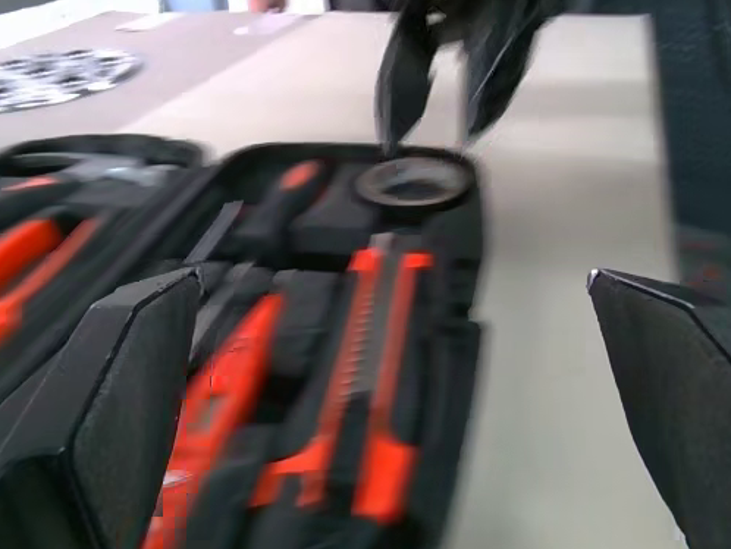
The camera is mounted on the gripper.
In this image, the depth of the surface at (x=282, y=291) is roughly 21.7 centimetres.
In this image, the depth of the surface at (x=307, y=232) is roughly 25.1 centimetres.
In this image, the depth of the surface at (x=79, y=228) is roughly 25.1 centimetres.
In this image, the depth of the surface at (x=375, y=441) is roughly 15.4 centimetres.
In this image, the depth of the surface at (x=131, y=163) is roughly 31.5 centimetres.
